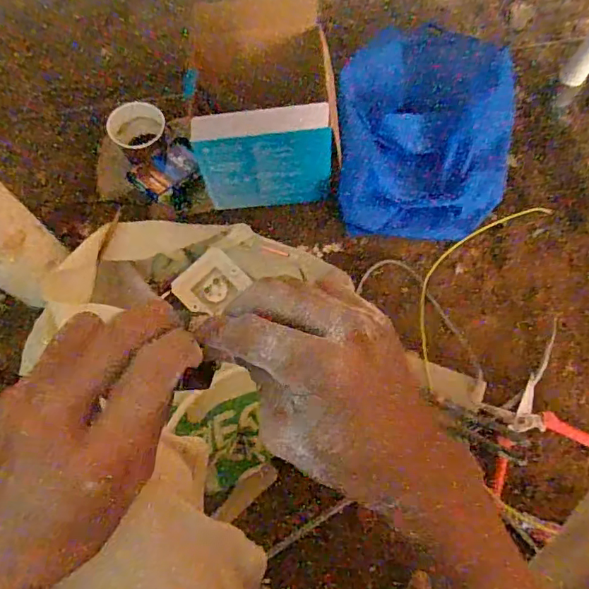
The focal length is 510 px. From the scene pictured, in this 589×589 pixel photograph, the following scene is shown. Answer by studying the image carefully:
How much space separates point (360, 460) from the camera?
550mm

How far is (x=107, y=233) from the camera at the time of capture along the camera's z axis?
626 millimetres

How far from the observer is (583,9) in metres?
0.851

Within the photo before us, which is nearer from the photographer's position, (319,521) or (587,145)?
(319,521)

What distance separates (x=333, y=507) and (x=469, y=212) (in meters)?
0.450

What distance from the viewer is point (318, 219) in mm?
722

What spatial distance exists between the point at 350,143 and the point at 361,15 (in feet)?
0.742

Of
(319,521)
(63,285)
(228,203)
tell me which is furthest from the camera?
(228,203)

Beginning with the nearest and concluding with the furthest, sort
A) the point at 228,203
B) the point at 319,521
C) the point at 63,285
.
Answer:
the point at 319,521 < the point at 63,285 < the point at 228,203

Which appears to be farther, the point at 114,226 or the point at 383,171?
the point at 383,171

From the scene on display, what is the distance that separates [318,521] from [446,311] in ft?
1.117

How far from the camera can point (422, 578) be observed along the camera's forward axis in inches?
18.45

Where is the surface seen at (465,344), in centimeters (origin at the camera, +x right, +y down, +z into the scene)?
(22.8, 6.7, 67.7)

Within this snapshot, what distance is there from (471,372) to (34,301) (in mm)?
536

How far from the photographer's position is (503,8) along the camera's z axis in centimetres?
83.0

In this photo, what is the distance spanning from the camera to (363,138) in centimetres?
71.8

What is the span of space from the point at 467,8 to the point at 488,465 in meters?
0.703

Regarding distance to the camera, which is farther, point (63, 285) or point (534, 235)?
point (534, 235)

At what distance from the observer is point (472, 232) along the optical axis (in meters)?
0.742

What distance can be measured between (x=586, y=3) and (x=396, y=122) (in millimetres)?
436

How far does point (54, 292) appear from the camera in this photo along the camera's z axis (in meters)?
0.583

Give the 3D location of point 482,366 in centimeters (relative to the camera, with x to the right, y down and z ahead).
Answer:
(24.2, 9.2, 65.3)

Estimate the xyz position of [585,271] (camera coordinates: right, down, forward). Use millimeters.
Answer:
(425, -33, 739)
